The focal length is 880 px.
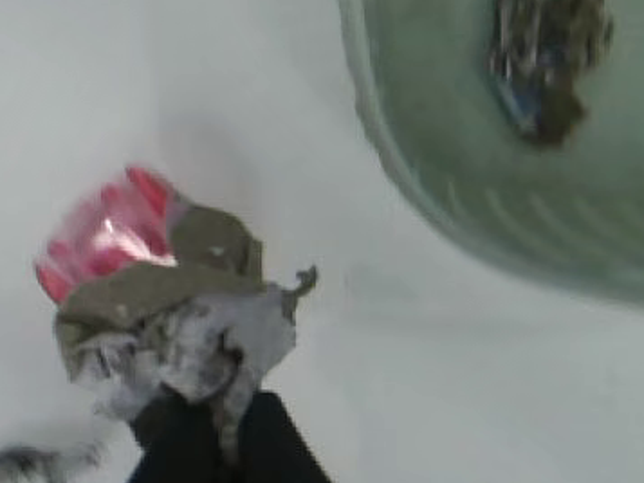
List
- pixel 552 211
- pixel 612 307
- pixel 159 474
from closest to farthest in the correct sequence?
pixel 159 474, pixel 552 211, pixel 612 307

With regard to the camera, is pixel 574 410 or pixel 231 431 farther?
pixel 574 410

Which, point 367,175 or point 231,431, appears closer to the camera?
point 231,431

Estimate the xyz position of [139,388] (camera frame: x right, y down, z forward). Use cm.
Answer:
(-2.4, 1.9, 11.4)

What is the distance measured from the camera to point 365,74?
0.693ft

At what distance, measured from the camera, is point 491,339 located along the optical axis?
0.744ft

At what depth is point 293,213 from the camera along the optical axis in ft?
0.730

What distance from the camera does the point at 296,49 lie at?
21.9 centimetres

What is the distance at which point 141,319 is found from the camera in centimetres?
11.6

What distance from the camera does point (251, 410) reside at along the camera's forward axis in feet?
0.363

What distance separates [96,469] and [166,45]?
11.0 centimetres

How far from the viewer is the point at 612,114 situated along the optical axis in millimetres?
221

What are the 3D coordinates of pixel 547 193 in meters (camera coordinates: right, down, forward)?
(0.053, -0.011, 0.219)

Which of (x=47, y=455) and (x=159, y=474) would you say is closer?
(x=159, y=474)

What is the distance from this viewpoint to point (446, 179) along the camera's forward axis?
0.214 m

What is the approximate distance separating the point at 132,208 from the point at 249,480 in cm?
12.2

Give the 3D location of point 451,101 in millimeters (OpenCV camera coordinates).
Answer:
(31, -34, 219)

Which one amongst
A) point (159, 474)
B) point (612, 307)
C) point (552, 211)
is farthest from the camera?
point (612, 307)

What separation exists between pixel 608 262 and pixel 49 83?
141mm

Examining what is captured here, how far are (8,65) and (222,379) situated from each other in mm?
139

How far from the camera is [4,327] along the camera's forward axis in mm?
222

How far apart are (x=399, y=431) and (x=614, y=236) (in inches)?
2.92
